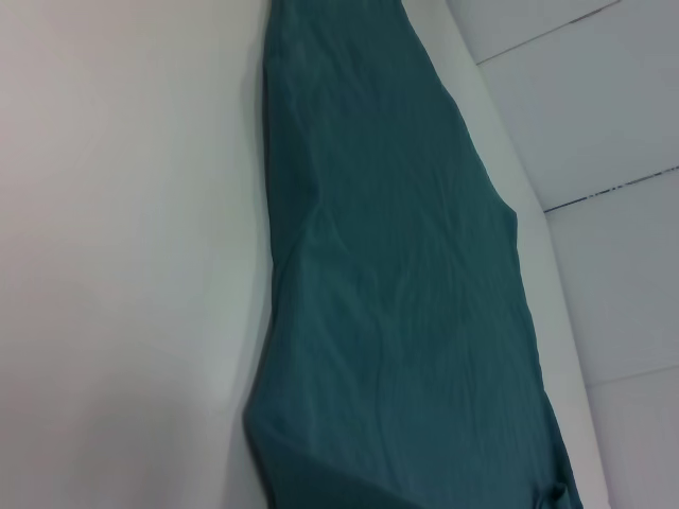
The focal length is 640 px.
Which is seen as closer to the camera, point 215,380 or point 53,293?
point 53,293

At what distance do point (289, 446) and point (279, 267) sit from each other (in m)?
0.076

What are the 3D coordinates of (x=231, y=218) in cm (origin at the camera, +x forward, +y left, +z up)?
(25.5, 4.0, 1.6)

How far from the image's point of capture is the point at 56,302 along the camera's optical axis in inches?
6.60

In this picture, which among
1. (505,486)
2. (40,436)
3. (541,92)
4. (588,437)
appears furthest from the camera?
(541,92)

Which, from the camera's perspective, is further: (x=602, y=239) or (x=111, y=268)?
(x=602, y=239)

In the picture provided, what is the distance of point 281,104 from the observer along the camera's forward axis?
317 mm

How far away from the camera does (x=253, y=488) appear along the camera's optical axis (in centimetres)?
21.6

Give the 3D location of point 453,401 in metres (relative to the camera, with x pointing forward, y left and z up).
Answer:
(0.417, -0.078, -0.092)

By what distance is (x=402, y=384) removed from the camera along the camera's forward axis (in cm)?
34.8

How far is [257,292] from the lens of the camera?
25.5 centimetres

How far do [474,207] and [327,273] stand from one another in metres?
0.406

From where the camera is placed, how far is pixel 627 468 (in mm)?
947

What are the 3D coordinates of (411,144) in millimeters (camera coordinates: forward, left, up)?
(525, -64, 93)

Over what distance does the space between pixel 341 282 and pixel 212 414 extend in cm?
11.8

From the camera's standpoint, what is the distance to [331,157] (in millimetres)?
359

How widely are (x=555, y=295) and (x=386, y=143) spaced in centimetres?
68.6

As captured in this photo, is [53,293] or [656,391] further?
[656,391]

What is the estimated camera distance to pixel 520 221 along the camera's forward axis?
0.957 metres

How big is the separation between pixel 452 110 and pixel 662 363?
22.98 inches

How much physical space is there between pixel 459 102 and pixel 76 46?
65.4 centimetres

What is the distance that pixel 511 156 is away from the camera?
42.47 inches

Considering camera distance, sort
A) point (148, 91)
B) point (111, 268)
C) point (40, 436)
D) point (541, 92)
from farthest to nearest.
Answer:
point (541, 92) > point (148, 91) > point (111, 268) > point (40, 436)
